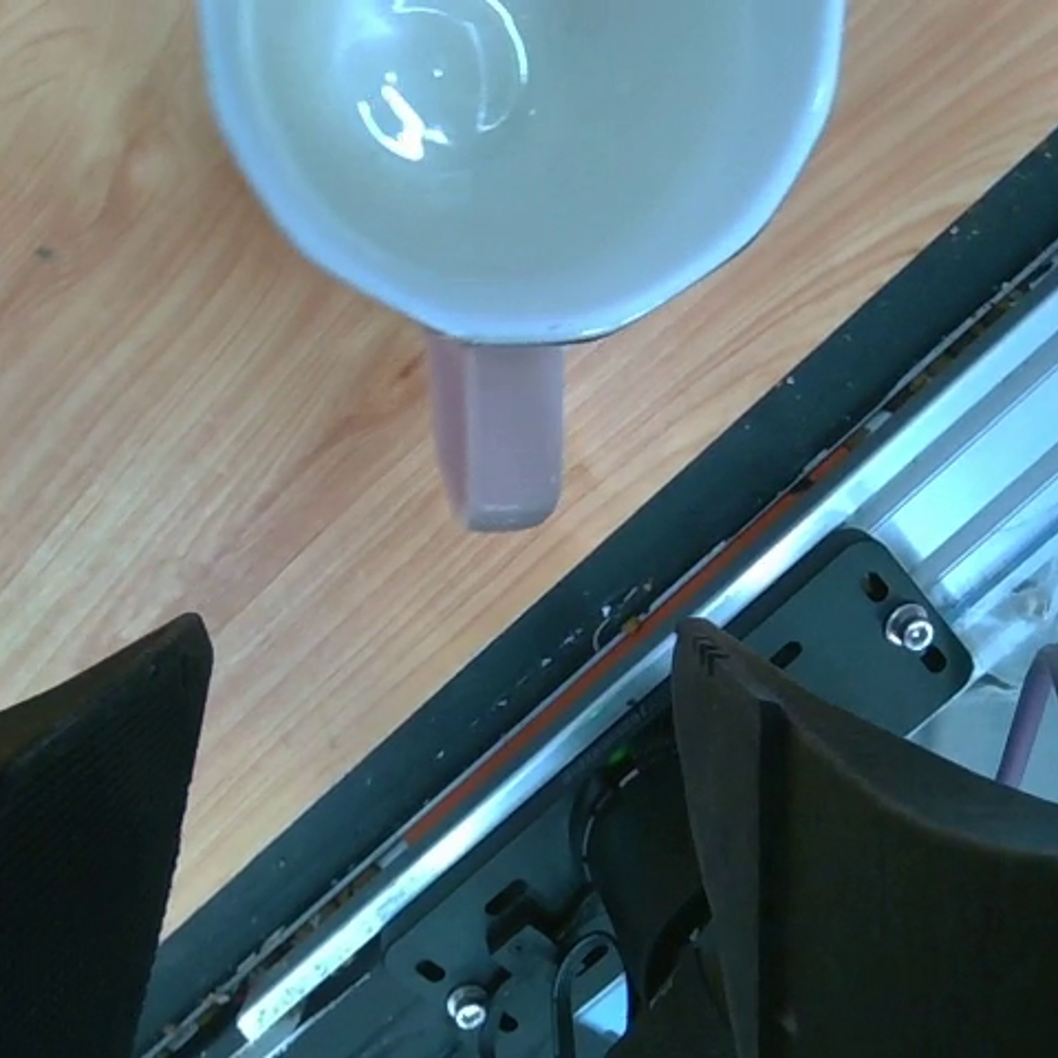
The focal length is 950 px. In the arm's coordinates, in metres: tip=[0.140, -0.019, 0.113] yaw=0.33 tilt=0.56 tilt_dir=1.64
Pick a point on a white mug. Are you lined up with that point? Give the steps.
White mug: pixel (488, 122)
Where the gripper would land: (395, 470)
Gap right in the image: about 0.023 m
Gap up in the image: about 0.084 m
Image right, in the arm's axes = (cos(yaw), sin(yaw)) = (cos(0.33), sin(0.33)) = (0.946, 0.324)
Image up, in the arm's axes = (-sin(yaw), cos(yaw)) = (-0.324, 0.946)
Move = gap right * image right + gap up * image up = 0.023 * (0.946, 0.324) + 0.084 * (-0.324, 0.946) = (-0.005, 0.087) m
Goal = tip + move = (0.140, -0.019) + (-0.005, 0.087) = (0.135, 0.068) m
Length of the move = sqrt((-0.005)^2 + 0.087^2) = 0.087 m
Lined up (within 0.02 m)? 0.087 >= 0.02, so no
